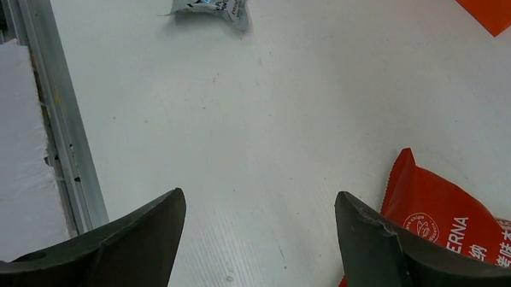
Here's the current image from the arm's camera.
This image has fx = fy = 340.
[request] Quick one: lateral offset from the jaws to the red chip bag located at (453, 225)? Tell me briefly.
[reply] Roughly 0.142 m to the right.
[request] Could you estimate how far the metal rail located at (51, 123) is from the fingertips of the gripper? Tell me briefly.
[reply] Close to 0.345 m.
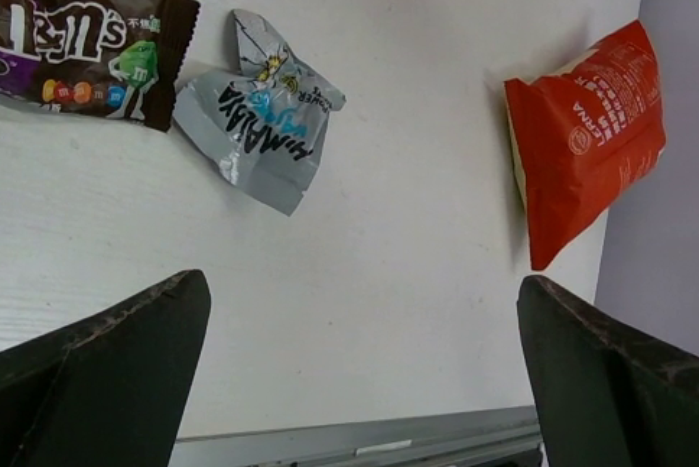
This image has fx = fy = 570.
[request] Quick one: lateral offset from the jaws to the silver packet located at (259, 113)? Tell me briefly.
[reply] Roughly 0.060 m to the left.
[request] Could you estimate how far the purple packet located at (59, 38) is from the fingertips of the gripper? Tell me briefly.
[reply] Close to 0.156 m.
